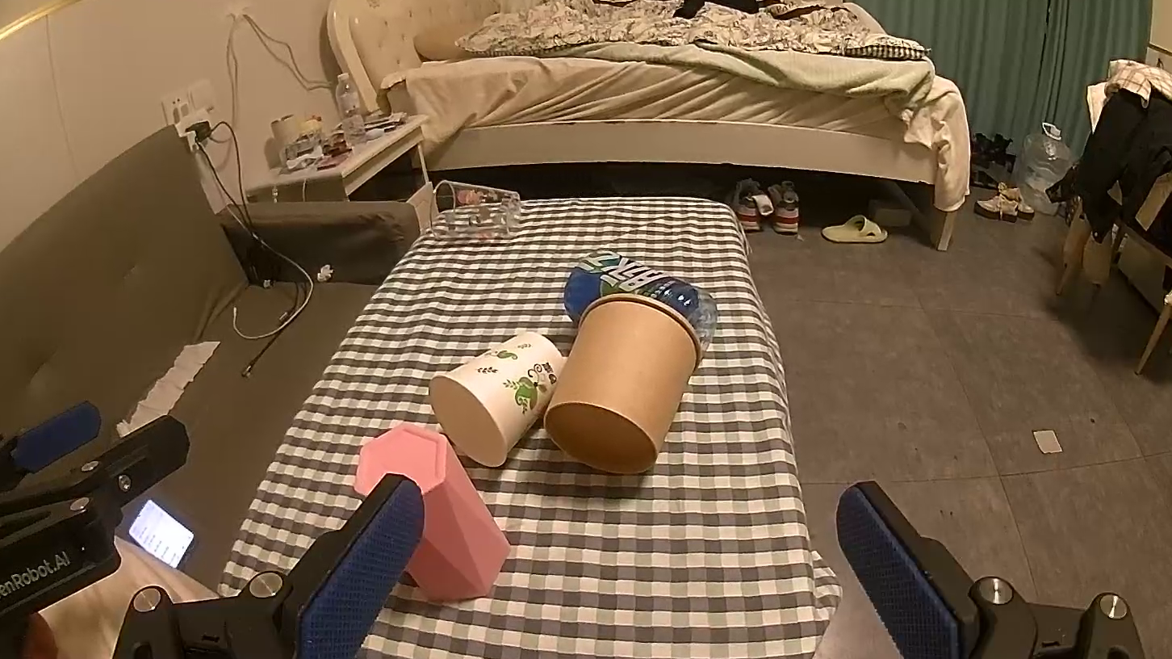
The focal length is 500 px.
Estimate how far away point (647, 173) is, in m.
1.782
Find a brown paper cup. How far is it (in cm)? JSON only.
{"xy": [634, 354], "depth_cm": 30.0}
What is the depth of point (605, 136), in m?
1.449
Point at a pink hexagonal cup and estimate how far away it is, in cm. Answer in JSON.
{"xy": [460, 555], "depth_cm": 23.0}
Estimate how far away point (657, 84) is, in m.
1.353
